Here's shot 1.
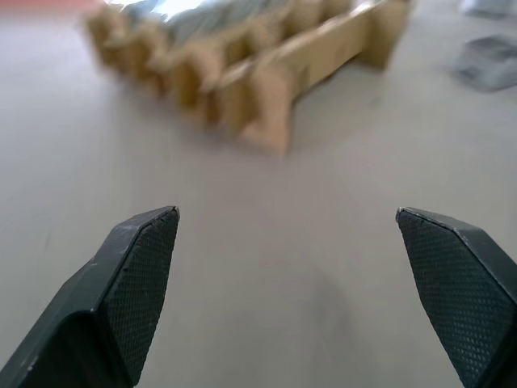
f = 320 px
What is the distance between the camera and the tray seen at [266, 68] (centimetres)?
Approx. 15.5 centimeters

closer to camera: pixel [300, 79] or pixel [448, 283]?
Pixel [448, 283]

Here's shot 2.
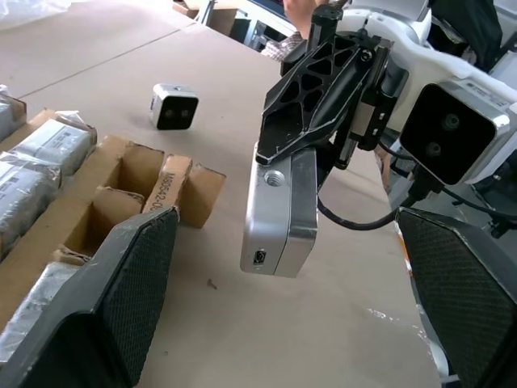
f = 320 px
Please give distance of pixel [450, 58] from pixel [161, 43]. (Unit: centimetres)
Approx. 43.8 centimeters

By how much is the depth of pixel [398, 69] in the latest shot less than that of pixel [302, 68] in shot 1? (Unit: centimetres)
5.1 centimeters

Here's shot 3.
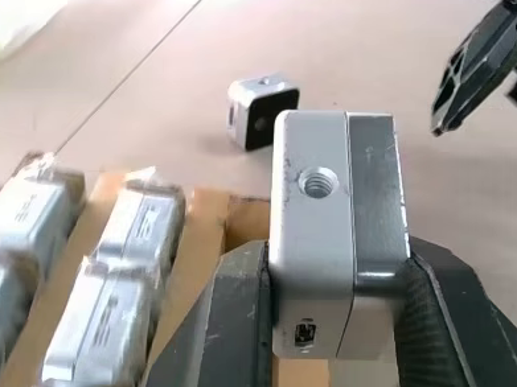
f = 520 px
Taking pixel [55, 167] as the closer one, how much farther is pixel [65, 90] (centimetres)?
Approx. 14.1 centimeters

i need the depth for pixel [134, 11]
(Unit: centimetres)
Approx. 47.6 centimeters

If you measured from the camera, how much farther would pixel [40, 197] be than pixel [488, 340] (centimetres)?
Approx. 14.3 centimeters

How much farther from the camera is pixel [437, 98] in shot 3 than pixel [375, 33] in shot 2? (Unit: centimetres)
4.8 centimeters

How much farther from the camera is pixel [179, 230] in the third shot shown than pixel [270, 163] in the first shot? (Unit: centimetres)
5.2 centimeters

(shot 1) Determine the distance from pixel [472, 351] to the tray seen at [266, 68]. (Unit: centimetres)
Approx. 13.7 centimeters

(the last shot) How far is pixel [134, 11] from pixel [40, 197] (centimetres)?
Approx. 31.6 centimeters

